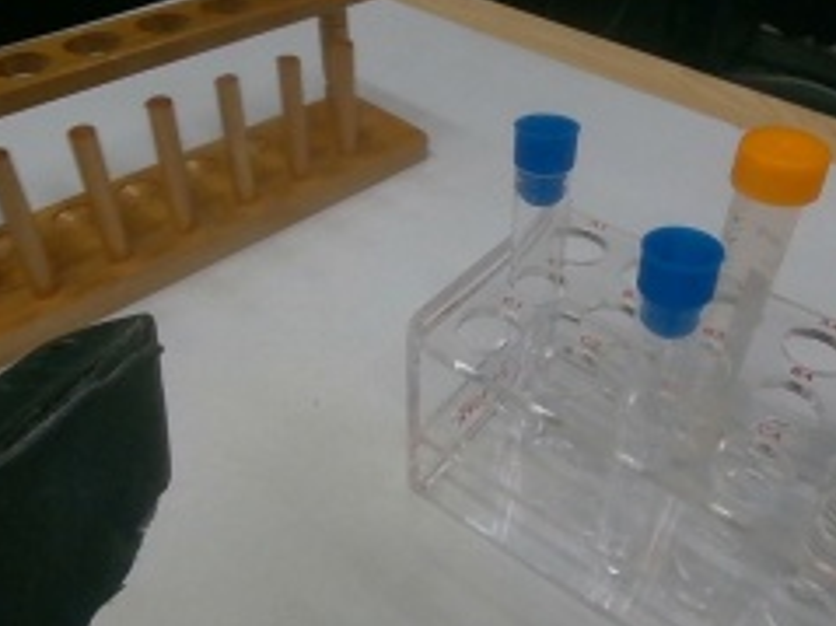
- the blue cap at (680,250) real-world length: 23 millimetres
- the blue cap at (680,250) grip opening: 15 millimetres
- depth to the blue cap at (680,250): 154 millimetres
